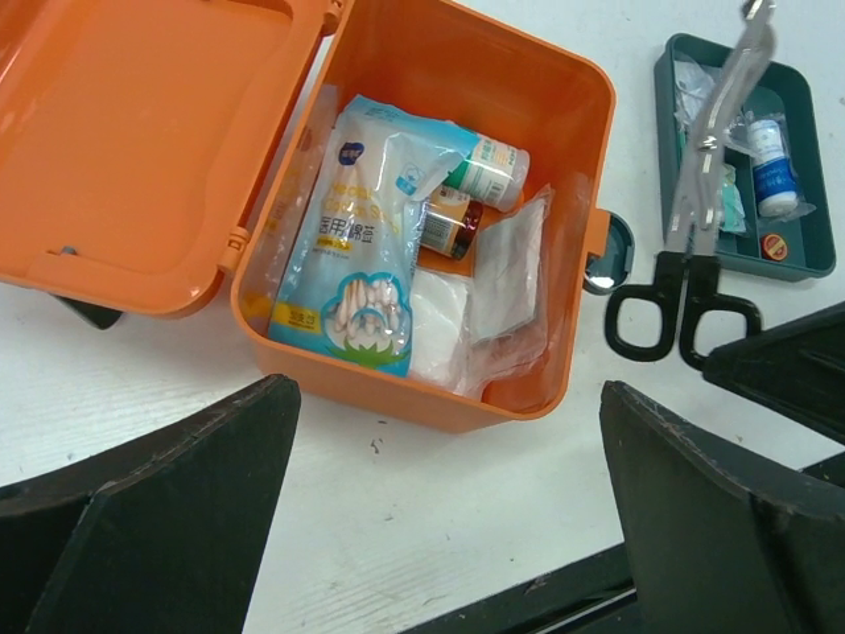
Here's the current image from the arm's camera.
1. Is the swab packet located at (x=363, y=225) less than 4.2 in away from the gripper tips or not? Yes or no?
No.
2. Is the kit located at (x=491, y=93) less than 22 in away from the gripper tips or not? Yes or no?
Yes.
